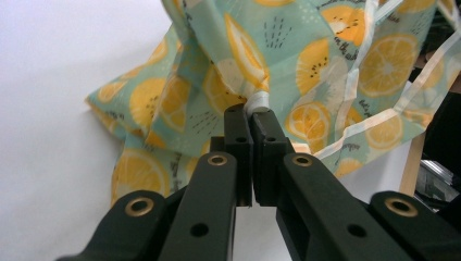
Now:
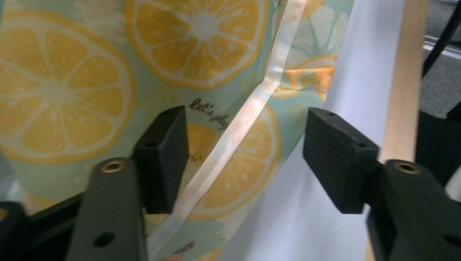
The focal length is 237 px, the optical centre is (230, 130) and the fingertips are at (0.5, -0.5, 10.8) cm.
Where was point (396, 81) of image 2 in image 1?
[406, 169]
